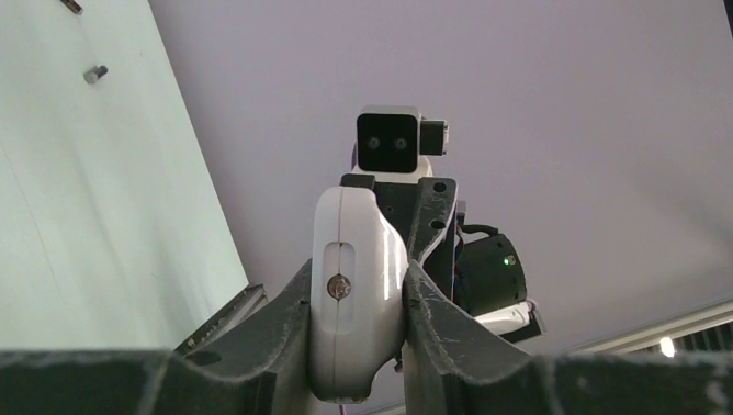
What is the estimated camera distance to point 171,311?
52.7 cm

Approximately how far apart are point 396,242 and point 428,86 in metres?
0.735

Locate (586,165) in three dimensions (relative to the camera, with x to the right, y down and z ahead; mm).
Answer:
(383, -73, 816)

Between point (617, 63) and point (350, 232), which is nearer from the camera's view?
point (350, 232)

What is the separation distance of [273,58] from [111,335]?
0.549m

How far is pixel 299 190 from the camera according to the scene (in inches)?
32.63

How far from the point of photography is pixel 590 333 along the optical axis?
837mm

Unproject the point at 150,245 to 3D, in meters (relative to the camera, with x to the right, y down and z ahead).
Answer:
(-0.242, 0.043, 0.530)

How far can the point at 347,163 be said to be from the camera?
825 mm

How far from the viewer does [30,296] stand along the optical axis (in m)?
0.338

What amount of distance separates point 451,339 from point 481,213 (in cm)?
76.6

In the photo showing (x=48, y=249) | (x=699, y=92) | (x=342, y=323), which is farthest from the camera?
(x=699, y=92)

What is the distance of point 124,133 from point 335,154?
0.355 meters

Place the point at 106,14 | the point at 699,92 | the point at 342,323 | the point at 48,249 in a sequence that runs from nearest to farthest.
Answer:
1. the point at 342,323
2. the point at 48,249
3. the point at 106,14
4. the point at 699,92

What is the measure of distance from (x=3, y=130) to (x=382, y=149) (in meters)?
0.298

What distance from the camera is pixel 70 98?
46.7cm

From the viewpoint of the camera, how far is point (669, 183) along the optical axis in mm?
815

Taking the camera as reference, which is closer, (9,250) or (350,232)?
(350,232)

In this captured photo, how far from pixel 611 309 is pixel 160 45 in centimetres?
88.9

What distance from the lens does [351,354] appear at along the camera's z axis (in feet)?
0.335

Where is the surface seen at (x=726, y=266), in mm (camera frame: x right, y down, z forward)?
(637, 104, 822)

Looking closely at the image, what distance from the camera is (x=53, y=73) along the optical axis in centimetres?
45.1

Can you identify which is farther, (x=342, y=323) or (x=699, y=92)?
(x=699, y=92)
